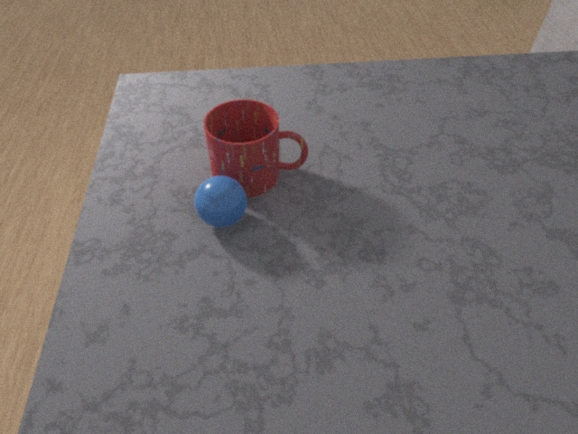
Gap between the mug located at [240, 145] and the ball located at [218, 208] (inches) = 0.4
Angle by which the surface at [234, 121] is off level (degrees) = 90
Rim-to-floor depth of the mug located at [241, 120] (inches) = 3.5
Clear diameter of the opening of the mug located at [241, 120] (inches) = 3.7
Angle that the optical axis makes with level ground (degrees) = 48
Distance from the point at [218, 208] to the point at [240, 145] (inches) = 3.3
